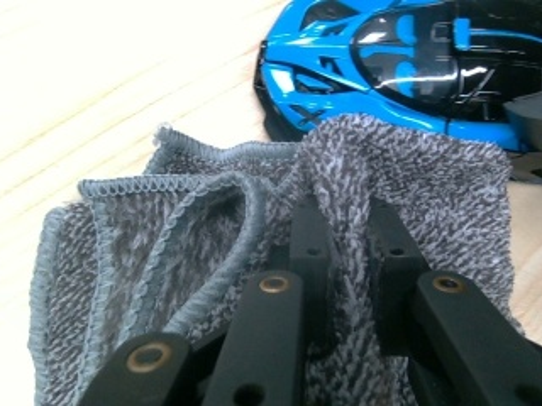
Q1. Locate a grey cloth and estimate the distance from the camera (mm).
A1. (420, 195), 89 millimeters

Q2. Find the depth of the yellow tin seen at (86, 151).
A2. No yellow tin in view, so I can't say.

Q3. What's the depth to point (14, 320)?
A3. 117 millimeters

